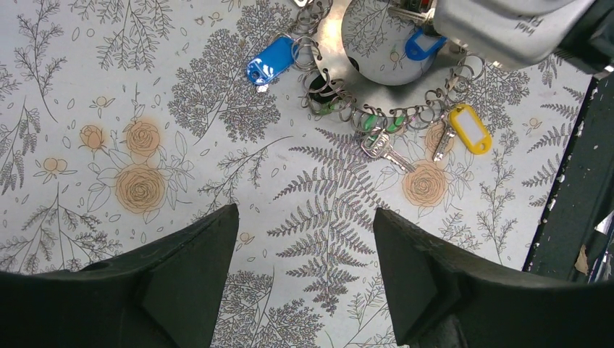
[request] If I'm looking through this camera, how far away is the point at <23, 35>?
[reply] About 24.3 cm
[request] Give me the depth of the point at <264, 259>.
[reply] About 25.9 cm
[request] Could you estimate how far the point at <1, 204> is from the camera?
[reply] About 24.3 cm
